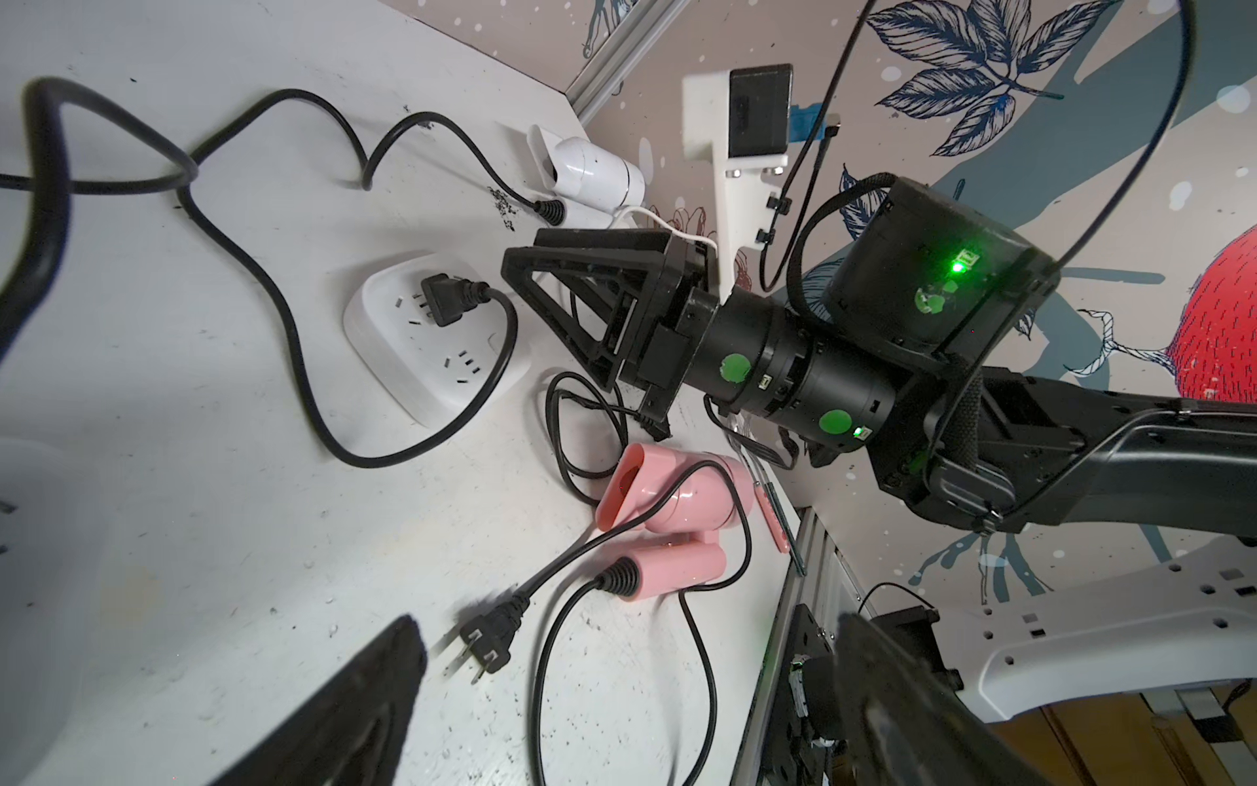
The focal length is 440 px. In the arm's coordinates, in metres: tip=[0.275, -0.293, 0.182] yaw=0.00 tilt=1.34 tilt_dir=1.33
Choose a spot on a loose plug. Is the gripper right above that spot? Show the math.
Loose plug: pixel (486, 643)
Where the gripper would land: (329, 729)
Gap right in the picture ≈ 0.055 m
Gap up in the picture ≈ 0.038 m
Picture right, in the arm's axes = (cos(yaw), sin(yaw)) = (cos(0.00), sin(0.00)) = (1.000, 0.000)
Picture up, in the arm's axes = (-sin(yaw), cos(yaw)) = (0.000, 1.000)
Move = gap right * picture right + gap up * picture up = 0.055 * (1.000, 0.000) + 0.038 * (0.000, 1.000) = (0.055, 0.038) m
New position = tip + move = (0.275, -0.293) + (0.055, 0.038) = (0.330, -0.255) m
Length of the move = sqrt(0.055^2 + 0.038^2) = 0.067 m
Lined up (within 0.02 m)? 0.067 >= 0.02, so no
